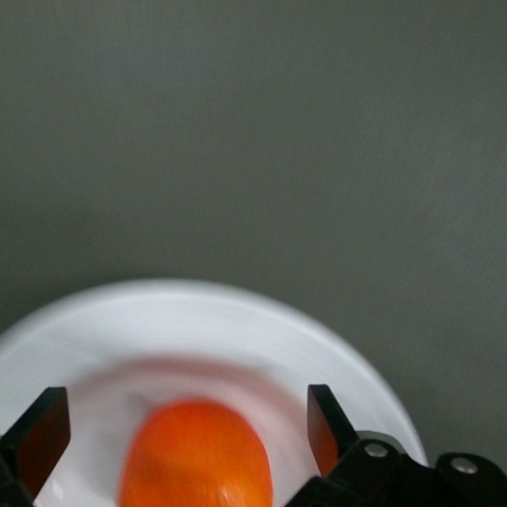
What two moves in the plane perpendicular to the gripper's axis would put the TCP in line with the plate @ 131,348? left: 1.0 inches / up: 0.8 inches
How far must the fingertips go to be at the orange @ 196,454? 0.6 inches
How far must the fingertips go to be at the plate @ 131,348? 1.5 inches
